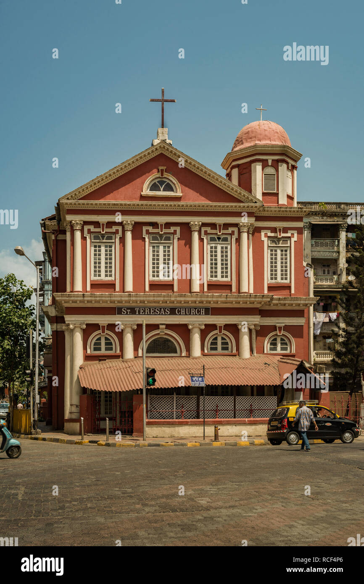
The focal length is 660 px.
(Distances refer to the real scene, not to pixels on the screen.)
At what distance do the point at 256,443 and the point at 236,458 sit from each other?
7901 millimetres

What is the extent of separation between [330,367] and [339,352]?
1198 cm

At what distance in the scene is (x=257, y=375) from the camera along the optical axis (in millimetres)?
32812

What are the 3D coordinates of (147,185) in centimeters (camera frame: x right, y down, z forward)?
(-186, -569, 3566)

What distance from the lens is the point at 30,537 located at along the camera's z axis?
33.1ft

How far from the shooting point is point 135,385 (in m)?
30.5

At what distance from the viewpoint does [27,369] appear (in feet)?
149

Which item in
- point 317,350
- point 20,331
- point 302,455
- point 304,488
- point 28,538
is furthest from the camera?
point 317,350

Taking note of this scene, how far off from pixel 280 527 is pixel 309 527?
18.1 inches

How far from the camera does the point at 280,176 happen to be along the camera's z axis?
38.3 m

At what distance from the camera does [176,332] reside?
116 feet

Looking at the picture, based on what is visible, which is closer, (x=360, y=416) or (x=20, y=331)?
(x=360, y=416)

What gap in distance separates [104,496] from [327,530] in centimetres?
511

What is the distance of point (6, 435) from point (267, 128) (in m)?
25.2

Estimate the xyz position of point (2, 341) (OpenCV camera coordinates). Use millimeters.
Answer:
(-13019, 3609, 48156)

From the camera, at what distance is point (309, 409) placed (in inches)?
958

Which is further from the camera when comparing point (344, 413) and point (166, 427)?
point (344, 413)

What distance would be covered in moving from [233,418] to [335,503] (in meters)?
18.9

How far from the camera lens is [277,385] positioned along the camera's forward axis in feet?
107

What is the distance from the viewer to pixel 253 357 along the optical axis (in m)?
35.8

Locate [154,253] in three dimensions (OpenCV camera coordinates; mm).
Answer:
(-1503, -2046, 35750)

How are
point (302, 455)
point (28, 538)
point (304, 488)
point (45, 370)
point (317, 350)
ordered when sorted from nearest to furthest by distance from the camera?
point (28, 538), point (304, 488), point (302, 455), point (317, 350), point (45, 370)

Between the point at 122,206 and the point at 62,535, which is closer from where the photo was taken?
the point at 62,535
